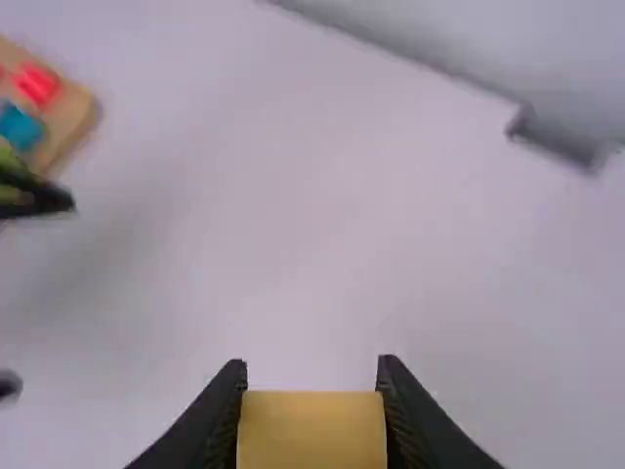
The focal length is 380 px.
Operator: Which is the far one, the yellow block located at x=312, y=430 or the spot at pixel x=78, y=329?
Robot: spot at pixel x=78, y=329
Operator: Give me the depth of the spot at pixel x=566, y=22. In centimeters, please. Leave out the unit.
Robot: 24.1
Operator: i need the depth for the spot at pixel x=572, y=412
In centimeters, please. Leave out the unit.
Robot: 20.4
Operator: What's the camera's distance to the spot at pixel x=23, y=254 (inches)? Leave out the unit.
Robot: 12.8
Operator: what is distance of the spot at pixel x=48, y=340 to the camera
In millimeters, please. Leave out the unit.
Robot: 290
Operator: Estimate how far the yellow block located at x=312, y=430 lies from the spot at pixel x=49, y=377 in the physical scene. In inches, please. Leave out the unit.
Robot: 11.2
